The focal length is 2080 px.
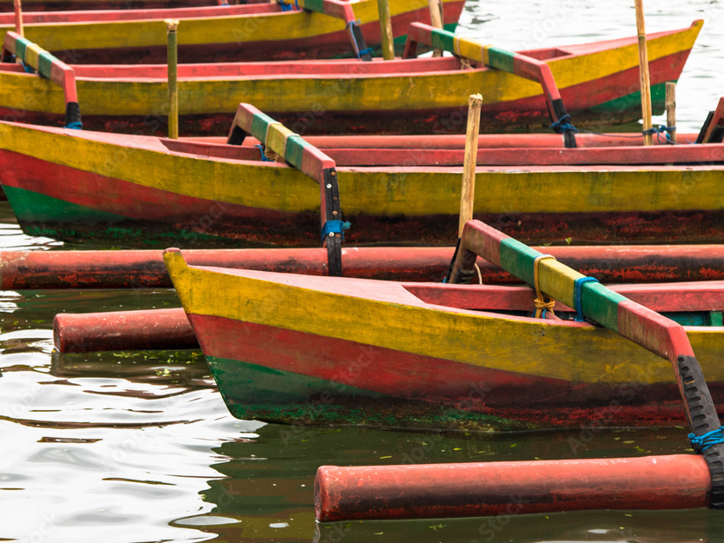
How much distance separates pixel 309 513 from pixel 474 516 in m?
0.88

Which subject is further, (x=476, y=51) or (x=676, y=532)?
(x=476, y=51)

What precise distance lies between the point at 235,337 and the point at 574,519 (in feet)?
6.31

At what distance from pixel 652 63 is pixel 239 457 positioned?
13589 mm

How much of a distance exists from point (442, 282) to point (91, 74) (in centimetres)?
850

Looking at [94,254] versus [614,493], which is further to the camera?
[94,254]

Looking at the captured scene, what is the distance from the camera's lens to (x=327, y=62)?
2147 cm

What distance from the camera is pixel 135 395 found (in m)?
11.5

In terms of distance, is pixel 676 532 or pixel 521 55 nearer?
pixel 676 532

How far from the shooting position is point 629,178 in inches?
630

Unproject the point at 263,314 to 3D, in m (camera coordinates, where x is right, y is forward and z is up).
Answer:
(-0.47, 9.93, -0.21)

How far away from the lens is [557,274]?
415 inches

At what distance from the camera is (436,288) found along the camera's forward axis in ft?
36.7

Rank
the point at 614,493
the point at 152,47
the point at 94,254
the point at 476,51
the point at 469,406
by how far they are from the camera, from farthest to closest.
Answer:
the point at 152,47, the point at 476,51, the point at 94,254, the point at 469,406, the point at 614,493

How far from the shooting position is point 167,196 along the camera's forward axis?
15.7 m

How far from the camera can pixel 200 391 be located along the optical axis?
11.7 metres

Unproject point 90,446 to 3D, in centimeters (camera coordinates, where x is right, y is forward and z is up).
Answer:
(-134, 1029, -86)

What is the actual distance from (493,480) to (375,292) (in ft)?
6.98

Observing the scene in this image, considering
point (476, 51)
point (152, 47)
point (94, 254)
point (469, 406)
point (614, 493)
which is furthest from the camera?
point (152, 47)

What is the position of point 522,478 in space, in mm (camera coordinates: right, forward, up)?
(666, 8607, -857)

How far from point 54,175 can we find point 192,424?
201 inches

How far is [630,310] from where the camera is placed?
9.54m

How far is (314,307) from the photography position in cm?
994
